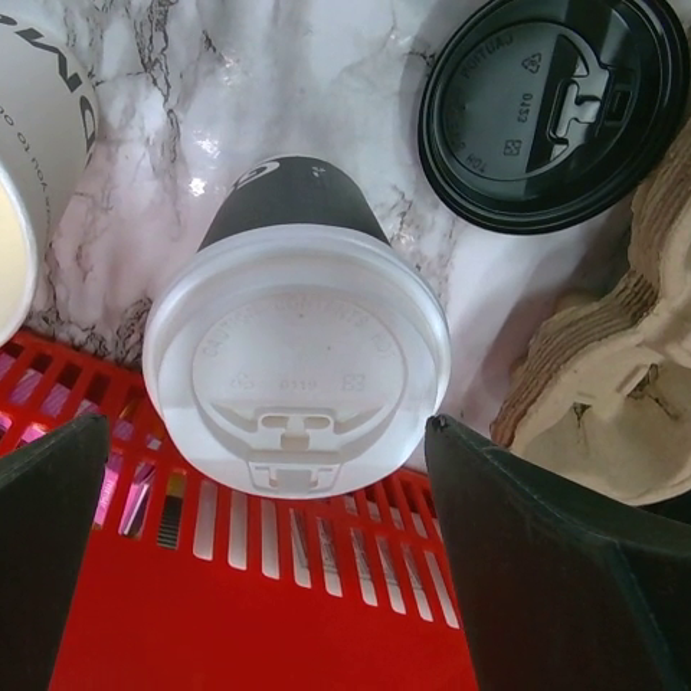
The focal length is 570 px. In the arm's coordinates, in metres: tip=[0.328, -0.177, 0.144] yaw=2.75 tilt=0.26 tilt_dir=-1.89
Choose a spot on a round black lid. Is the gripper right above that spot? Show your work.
Round black lid: pixel (552, 108)
Going straight down, the gripper lands at: (266, 395)
Gap right in the picture: about 0.105 m
Gap up in the picture: about 0.053 m
Picture right, in the arm's axes = (cos(yaw), sin(yaw)) = (cos(2.75), sin(2.75)) = (-0.924, 0.382)
Picture up, in the arm's axes = (-sin(yaw), cos(yaw)) = (-0.382, -0.924)
Move = gap right * picture right + gap up * picture up = 0.105 * (-0.924, 0.382) + 0.053 * (-0.382, -0.924) = (-0.117, -0.009) m
New position = tip + move = (0.328, -0.177) + (-0.117, -0.009) = (0.211, -0.186) m
Distance to move = sqrt((-0.117)^2 + (-0.009)^2) = 0.117 m
Lined up (within 0.02 m)? 0.117 >= 0.02, so no
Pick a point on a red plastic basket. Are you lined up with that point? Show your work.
Red plastic basket: pixel (213, 586)
Going straight down, the gripper lands at: (266, 395)
Gap right in the picture: about -0.023 m
Gap up in the picture: about -0.094 m
Picture right, in the arm's axes = (cos(yaw), sin(yaw)) = (cos(2.75), sin(2.75)) = (-0.924, 0.382)
Picture up, in the arm's axes = (-sin(yaw), cos(yaw)) = (-0.382, -0.924)
Move = gap right * picture right + gap up * picture up = -0.023 * (-0.924, 0.382) + (-0.094) * (-0.382, -0.924) = (0.057, 0.078) m
New position = tip + move = (0.328, -0.177) + (0.057, 0.078) = (0.385, -0.099) m
Distance to move = sqrt(0.057^2 + 0.078^2) = 0.097 m
Lined up (within 0.02 m)? 0.097 >= 0.02, so no
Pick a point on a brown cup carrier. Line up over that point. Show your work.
Brown cup carrier: pixel (625, 402)
Going straight down, the gripper lands at: (266, 395)
Gap right in the picture: about 0.178 m
Gap up in the picture: about -0.088 m
Picture right, in the arm's axes = (cos(yaw), sin(yaw)) = (cos(2.75), sin(2.75)) = (-0.924, 0.382)
Picture up, in the arm's axes = (-sin(yaw), cos(yaw)) = (-0.382, -0.924)
Move = gap right * picture right + gap up * picture up = 0.178 * (-0.924, 0.382) + (-0.088) * (-0.382, -0.924) = (-0.131, 0.149) m
New position = tip + move = (0.328, -0.177) + (-0.131, 0.149) = (0.197, -0.028) m
Distance to move = sqrt((-0.131)^2 + 0.149^2) = 0.198 m
Lined up already (within 0.02 m)? 0.198 >= 0.02, so no
